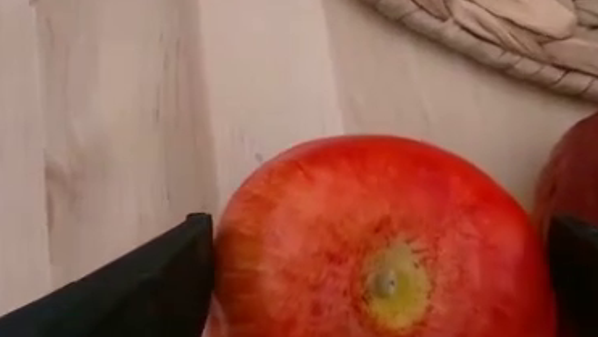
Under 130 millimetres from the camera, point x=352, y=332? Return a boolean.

True

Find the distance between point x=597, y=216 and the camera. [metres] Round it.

0.11 metres from the camera.

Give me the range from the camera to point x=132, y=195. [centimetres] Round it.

Point x=132, y=195 sits about 16 centimetres away.

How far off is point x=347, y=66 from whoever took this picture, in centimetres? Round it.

About 17 centimetres.

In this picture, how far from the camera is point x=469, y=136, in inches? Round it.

Estimated at 6 inches.

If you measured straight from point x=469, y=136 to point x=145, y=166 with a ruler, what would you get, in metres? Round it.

About 0.10 metres, straight-line.

